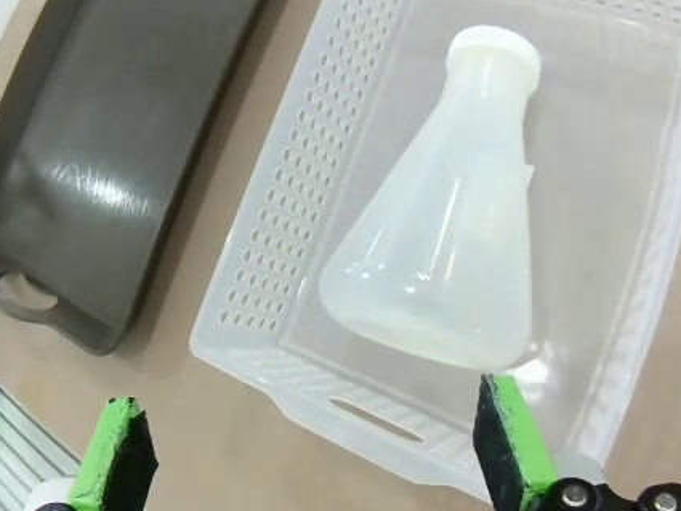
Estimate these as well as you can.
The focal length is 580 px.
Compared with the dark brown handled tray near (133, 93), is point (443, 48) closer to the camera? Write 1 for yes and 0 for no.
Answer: 1
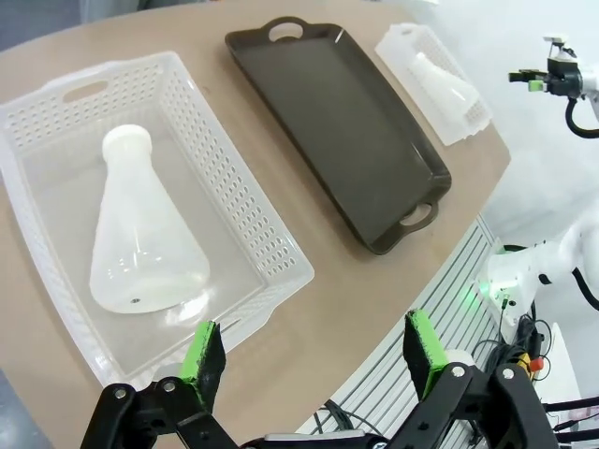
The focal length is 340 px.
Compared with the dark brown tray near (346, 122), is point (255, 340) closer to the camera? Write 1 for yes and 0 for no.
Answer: 1
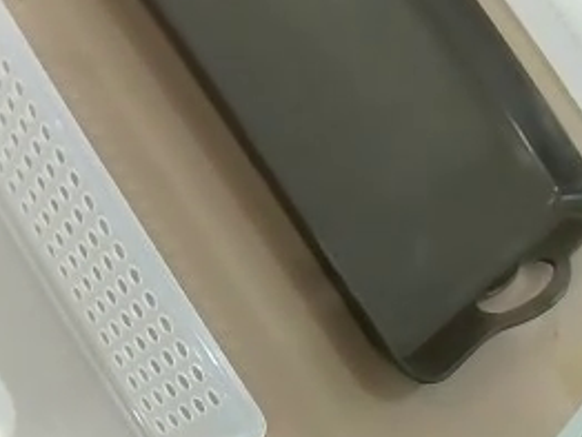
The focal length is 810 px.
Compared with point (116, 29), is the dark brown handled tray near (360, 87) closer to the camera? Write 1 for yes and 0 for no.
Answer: 0
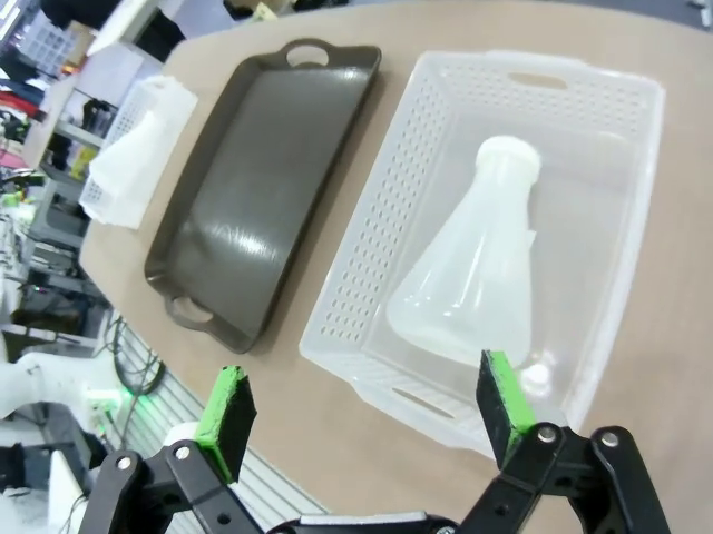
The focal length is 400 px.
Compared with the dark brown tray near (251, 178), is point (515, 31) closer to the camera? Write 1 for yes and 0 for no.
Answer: 1
